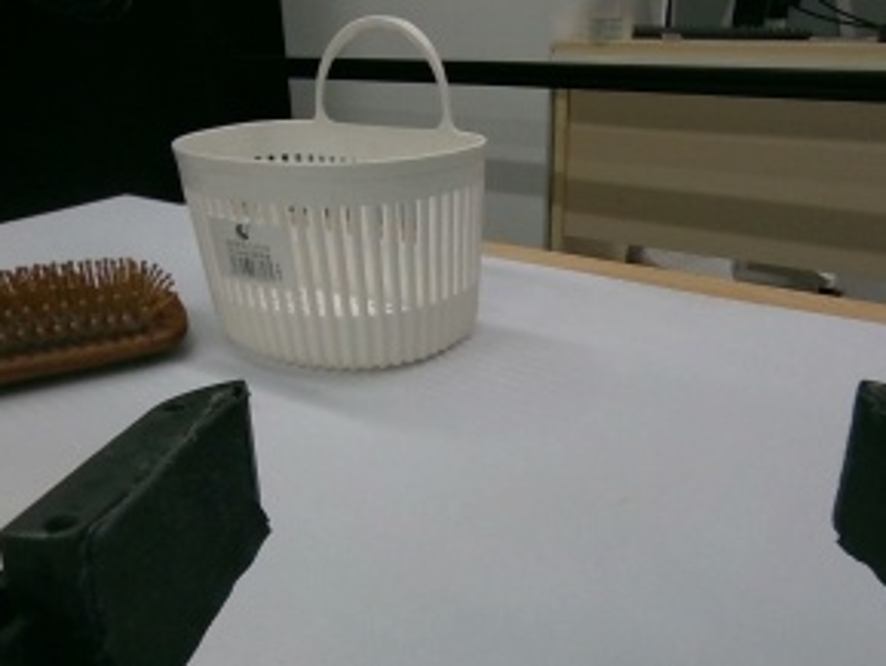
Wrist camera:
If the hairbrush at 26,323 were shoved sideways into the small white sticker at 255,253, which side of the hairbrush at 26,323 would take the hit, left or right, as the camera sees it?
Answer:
Right
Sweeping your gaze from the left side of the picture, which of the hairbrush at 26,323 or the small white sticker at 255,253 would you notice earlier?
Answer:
The hairbrush
